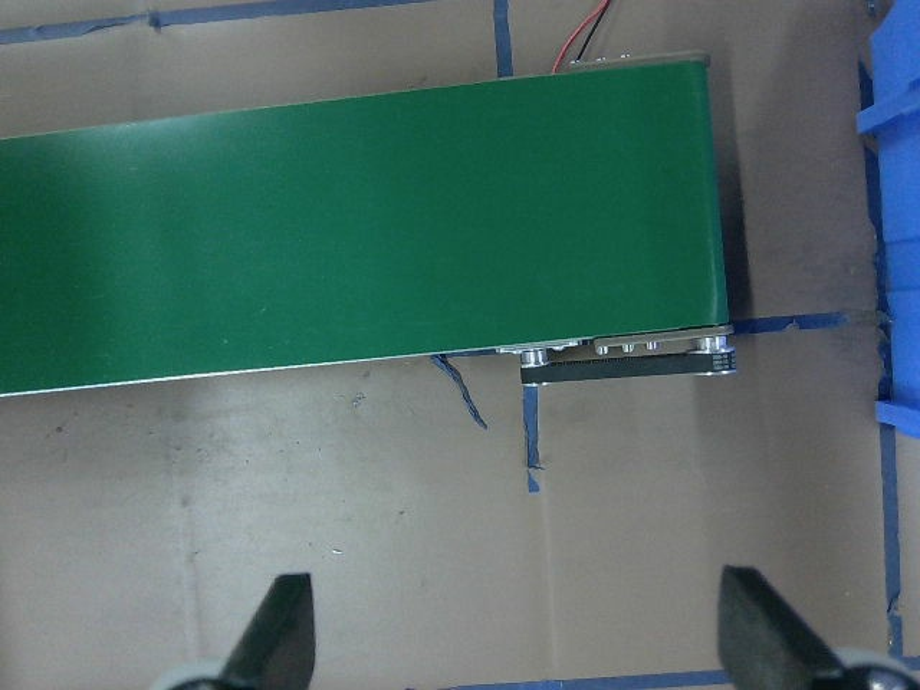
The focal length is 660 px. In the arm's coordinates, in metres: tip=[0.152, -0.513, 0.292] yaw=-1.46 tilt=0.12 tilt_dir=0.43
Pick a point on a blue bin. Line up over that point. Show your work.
Blue bin: pixel (893, 118)
Where the gripper would land: (499, 439)
Gap right in the image ≈ 0.236 m
Gap up in the image ≈ 0.194 m
Image right, in the arm's axes = (cos(yaw), sin(yaw)) = (cos(-1.46), sin(-1.46)) = (0.111, -0.994)
Image up, in the arm's axes = (-sin(yaw), cos(yaw)) = (0.994, 0.111)
Move = gap right × image right + gap up × image up = 0.236 × (0.111, -0.994) + 0.194 × (0.994, 0.111) = (0.219, -0.213) m
New position = tip + move = (0.152, -0.513) + (0.219, -0.213) = (0.371, -0.726) m
Length of the move = √(0.219² + (-0.213)²) = 0.305 m
Already lined up (within 0.02 m)? 0.305 ≥ 0.02, so no
